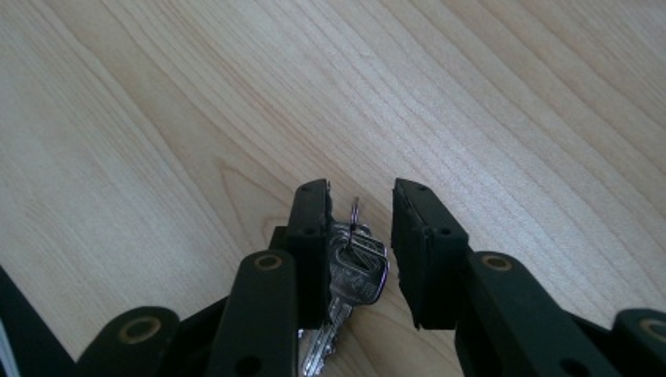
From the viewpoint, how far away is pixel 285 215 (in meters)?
0.137

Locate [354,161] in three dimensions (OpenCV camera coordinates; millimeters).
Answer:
(9, -11, 136)

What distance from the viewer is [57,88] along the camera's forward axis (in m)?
0.148

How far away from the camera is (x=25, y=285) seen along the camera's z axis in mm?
144

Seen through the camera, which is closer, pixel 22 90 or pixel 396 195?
pixel 396 195

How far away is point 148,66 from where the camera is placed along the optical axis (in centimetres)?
14.5

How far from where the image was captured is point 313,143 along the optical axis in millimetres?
137

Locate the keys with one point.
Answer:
(355, 272)

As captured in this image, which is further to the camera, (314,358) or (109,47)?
(109,47)

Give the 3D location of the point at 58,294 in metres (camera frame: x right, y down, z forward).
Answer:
(-0.115, 0.045, 0.143)

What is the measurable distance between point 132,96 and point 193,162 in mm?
40

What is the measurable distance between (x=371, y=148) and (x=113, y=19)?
125mm

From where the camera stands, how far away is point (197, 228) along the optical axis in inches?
5.48

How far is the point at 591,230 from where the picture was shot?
12.7 cm

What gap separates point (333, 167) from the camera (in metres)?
0.136

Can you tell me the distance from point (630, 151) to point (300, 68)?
130 millimetres

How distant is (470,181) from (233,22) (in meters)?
0.117

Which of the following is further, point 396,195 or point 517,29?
point 517,29
